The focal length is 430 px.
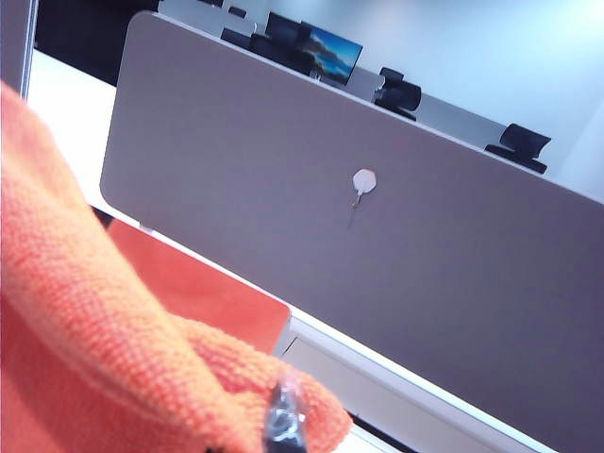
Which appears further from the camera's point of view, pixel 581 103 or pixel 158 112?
pixel 581 103

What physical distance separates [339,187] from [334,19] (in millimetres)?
3588

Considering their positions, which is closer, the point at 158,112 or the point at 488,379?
the point at 488,379

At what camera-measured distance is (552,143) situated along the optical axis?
321.7 centimetres

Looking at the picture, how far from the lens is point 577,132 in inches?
123.48

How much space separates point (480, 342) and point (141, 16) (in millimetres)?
657

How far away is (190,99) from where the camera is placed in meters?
0.630

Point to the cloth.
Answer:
(86, 350)

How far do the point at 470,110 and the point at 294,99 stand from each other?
3.191 m

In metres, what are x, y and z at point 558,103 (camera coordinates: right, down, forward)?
(1.825, -0.887, 3.138)

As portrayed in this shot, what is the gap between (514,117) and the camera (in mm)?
3275

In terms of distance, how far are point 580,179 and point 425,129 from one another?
3.044 m

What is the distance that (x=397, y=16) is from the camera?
11.429ft

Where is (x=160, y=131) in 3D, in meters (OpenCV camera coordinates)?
(-0.226, -0.144, 0.663)

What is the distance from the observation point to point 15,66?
721 millimetres

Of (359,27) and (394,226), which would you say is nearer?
(394,226)

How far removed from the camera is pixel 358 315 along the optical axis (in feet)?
2.059

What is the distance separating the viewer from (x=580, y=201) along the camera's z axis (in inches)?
19.20
